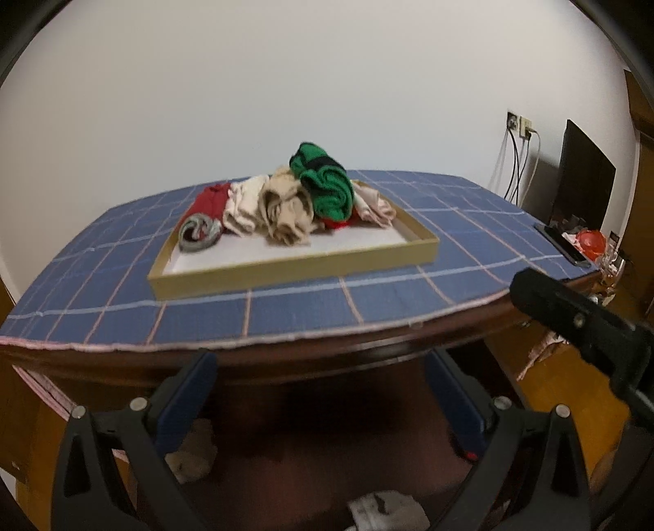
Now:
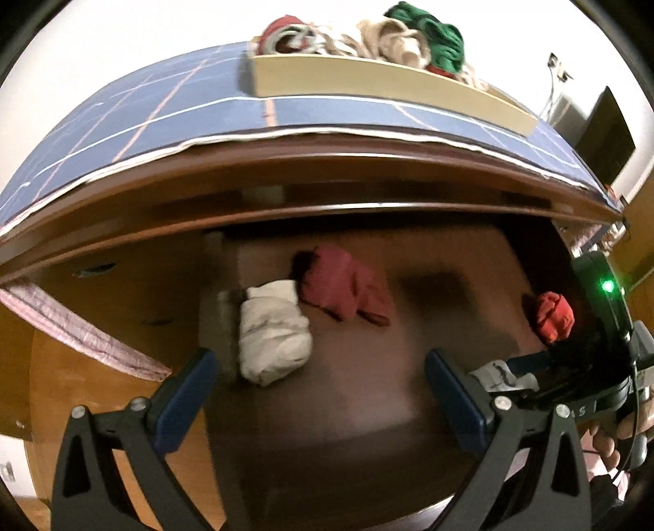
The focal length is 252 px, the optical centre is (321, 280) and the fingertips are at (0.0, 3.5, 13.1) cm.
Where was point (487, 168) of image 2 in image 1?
[305, 356]
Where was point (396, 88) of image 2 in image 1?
[256, 279]
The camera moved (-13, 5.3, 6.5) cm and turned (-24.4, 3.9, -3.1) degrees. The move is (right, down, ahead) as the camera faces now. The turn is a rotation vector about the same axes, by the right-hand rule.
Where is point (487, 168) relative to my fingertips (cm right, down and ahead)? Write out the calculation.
Match in image 1: (305, 356)
Lens distortion: too large to triangulate
Depth ~ 13.0 cm
Right of the camera ~ 11.2 cm
Down from the camera ~ -7.5 cm
From the fingertips = (right, down, depth) - fingertips = (11.2, -7.5, 13.0) - (0.0, 3.5, 13.1) = (11.2, -11.0, -0.1) cm
Would the fingertips close on that exact spot? no
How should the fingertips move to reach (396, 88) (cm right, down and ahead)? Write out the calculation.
Match in image 1: (256, 279)
Lens distortion: too large to triangulate
Depth ~ 14.2 cm
Right of the camera ~ 5.6 cm
Down from the camera ~ -14.5 cm
From the fingertips = (right, down, depth) - fingertips = (5.6, -14.5, 14.2) - (0.0, 3.5, 13.1) = (5.6, -18.0, 1.1) cm
Would the fingertips close on that exact spot? no
